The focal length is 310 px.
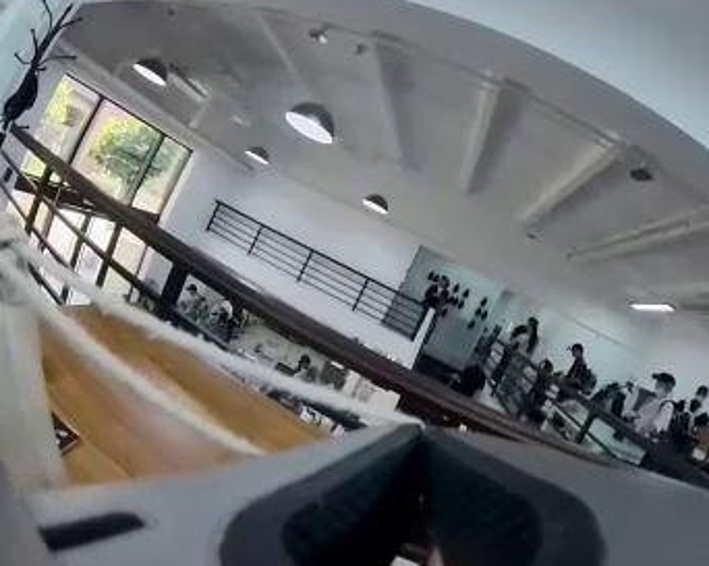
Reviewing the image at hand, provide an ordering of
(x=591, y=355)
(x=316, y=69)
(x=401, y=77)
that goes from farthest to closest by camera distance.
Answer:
(x=591, y=355)
(x=316, y=69)
(x=401, y=77)

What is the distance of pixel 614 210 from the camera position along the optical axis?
3.52 meters

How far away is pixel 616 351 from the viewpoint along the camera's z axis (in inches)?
187.42

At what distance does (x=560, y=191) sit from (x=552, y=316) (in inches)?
105.65

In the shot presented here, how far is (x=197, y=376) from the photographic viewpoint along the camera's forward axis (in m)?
0.84

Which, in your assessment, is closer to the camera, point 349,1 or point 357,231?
point 349,1

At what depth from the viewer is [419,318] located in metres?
6.36

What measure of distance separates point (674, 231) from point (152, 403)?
506.7 centimetres

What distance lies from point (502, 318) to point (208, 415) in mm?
6248

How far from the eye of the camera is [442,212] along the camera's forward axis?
5.97m

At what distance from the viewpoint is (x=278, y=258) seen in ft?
23.03

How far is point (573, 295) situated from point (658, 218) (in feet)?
8.30

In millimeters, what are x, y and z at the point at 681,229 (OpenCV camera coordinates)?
(4052, -688, 2561)

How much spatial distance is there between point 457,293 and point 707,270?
4627 mm

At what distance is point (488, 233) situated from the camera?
5.75 metres

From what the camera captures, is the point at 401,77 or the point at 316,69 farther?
the point at 316,69

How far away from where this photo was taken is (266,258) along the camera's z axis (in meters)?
7.08

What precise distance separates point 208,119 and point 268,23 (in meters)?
2.10

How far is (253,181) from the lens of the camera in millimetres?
7107

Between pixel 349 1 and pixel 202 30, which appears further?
pixel 202 30

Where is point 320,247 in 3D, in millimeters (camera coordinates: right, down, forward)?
(-748, -756, 6822)

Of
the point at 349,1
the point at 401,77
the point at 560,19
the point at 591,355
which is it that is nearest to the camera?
the point at 560,19

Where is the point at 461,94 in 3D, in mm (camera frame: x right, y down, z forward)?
(1263, -2424, 3426)
